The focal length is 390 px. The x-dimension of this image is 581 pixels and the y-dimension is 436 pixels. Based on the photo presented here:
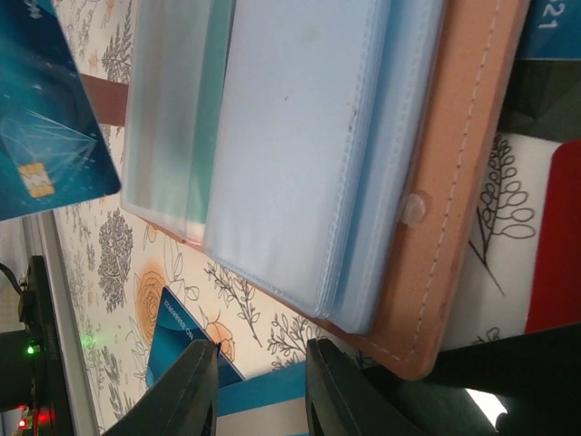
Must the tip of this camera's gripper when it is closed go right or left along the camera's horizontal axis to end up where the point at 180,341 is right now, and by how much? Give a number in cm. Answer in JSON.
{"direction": "left", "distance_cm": 4.0}

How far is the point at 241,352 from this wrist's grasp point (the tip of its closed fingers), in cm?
3.7

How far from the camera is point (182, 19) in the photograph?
140 mm

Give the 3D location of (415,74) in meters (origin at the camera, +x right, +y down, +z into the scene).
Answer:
(0.023, -0.027, 0.075)

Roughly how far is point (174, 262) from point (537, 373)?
134 millimetres

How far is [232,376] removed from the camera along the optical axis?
0.431ft

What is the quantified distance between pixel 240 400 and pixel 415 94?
0.346ft

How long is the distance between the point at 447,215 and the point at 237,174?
61 mm

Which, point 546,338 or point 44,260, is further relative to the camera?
point 44,260

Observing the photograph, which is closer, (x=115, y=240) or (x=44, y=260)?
(x=115, y=240)

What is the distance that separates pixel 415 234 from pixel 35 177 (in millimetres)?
116

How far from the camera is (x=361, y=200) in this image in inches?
3.25

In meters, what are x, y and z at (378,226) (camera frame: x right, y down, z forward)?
(0.017, 0.002, 0.080)

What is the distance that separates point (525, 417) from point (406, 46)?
70 millimetres

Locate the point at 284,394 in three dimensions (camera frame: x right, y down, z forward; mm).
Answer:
(-2, 51, 112)

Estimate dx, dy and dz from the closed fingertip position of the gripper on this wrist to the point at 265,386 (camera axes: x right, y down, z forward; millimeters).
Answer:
(-2, 17, 23)

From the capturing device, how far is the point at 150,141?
0.516ft

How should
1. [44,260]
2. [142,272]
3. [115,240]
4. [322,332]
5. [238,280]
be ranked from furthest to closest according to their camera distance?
[44,260]
[115,240]
[142,272]
[238,280]
[322,332]

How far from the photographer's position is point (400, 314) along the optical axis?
8.1 centimetres

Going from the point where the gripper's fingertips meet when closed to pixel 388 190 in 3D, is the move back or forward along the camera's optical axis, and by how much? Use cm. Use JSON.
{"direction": "back", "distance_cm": 1.7}

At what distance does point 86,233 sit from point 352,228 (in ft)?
0.774

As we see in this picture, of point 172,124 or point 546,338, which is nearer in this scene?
point 546,338

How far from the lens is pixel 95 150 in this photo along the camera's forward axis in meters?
0.120

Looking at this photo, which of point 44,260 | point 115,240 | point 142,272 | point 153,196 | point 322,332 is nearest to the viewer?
point 322,332

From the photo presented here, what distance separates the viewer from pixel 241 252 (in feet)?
0.364

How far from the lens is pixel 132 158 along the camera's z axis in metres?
0.169

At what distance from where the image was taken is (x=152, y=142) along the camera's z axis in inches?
6.14
